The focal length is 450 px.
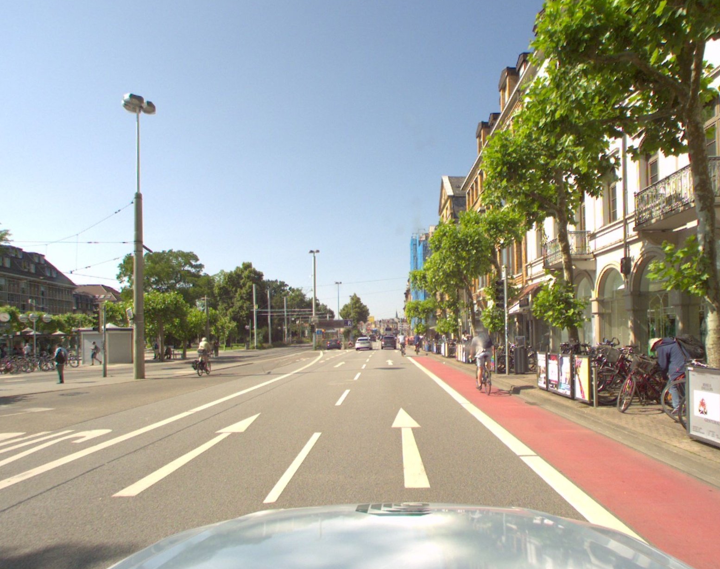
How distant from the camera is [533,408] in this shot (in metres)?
8.96

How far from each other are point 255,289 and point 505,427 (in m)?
67.9

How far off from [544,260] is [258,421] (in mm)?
16349

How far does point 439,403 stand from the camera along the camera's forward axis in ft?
32.3

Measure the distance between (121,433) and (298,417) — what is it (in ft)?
9.93

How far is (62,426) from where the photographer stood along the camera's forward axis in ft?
29.0

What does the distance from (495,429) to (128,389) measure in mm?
13750

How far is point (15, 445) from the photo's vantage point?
7142mm

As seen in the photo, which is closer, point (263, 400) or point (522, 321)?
point (263, 400)

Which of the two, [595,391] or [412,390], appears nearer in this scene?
[595,391]

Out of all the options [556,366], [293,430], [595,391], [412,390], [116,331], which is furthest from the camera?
[116,331]

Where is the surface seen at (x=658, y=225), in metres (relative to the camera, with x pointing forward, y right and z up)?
(12.32, 8.36, 1.61)

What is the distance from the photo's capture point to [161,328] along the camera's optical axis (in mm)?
37307

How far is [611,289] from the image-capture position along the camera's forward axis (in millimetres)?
17374

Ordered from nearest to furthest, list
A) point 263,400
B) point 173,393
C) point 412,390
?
point 263,400 < point 412,390 < point 173,393

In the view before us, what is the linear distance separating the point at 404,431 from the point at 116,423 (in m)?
5.90

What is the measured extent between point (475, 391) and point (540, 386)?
1.73 m

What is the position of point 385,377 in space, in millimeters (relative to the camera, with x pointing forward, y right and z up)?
(16109, 940, -3403)

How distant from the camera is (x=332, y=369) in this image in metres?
22.5

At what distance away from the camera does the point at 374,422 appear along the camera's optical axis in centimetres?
768

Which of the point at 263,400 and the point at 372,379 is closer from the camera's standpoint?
the point at 263,400

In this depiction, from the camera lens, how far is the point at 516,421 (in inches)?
298

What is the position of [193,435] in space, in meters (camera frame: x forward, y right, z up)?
(7.32, -2.71, -2.46)
